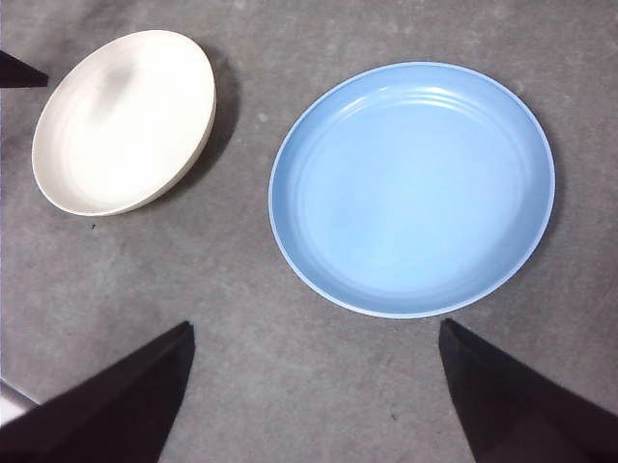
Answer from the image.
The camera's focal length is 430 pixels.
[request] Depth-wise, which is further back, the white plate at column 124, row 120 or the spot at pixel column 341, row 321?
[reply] The white plate at column 124, row 120 is the more distant one.
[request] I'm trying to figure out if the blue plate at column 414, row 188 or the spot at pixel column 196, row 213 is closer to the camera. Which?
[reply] the blue plate at column 414, row 188
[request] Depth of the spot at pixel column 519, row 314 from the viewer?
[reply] Estimated at 28.5 centimeters.
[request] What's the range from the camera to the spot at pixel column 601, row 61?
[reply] Maybe 32.9 centimeters.
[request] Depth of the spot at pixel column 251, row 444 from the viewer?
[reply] Roughly 30.2 centimeters.
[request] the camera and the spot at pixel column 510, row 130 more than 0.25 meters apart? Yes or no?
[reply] Yes
